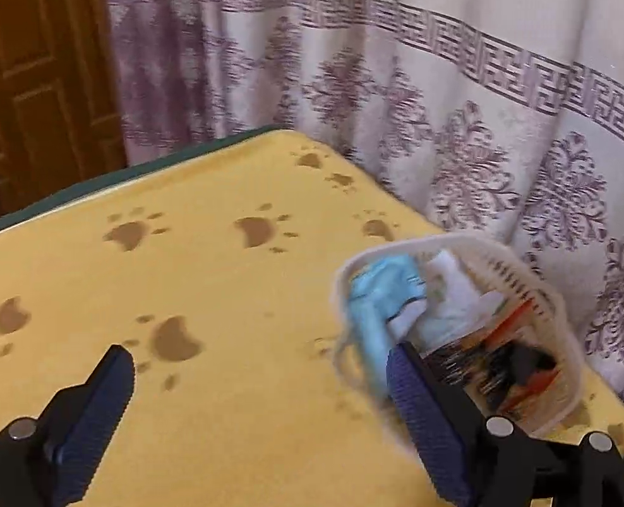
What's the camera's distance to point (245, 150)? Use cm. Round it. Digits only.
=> 48
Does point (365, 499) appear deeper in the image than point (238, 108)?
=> No
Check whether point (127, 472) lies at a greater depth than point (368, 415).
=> No
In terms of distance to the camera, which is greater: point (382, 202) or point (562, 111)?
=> point (382, 202)
